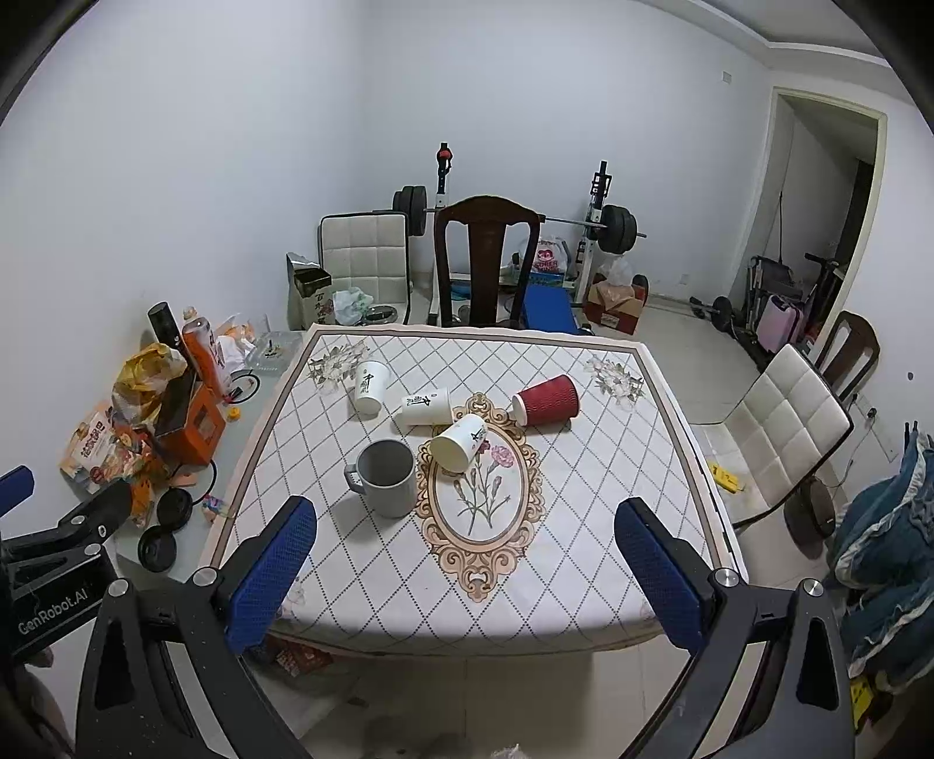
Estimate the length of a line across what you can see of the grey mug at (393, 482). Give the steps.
Actual span ≈ 11.0 cm
Endpoints: (363, 450), (414, 504)
Span in the image = √((414 - 363)² + (504 - 450)²) = 74 px
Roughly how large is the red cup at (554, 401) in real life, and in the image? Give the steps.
Actual span ≈ 12.4 cm
Endpoints: (515, 418), (576, 392)
Span in the image = √((576 - 515)² + (418 - 392)²) = 66 px
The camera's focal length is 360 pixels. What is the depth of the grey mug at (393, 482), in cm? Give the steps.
Distance = focal length · actual span / span in the image = 360 · 11.0 / 74 = 53.5 cm
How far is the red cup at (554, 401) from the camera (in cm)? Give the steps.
Distance = focal length · actual span / span in the image = 360 · 12.4 / 66 = 67.6 cm
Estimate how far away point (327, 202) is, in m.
1.438
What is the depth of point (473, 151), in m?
1.934
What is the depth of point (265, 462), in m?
0.585
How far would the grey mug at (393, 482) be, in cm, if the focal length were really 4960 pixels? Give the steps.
Distance = focal length · actual span / span in the image = 4960 · 11.0 / 74 = 737.3 cm
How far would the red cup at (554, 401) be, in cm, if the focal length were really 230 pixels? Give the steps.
Distance = focal length · actual span / span in the image = 230 · 12.4 / 66 = 43.2 cm
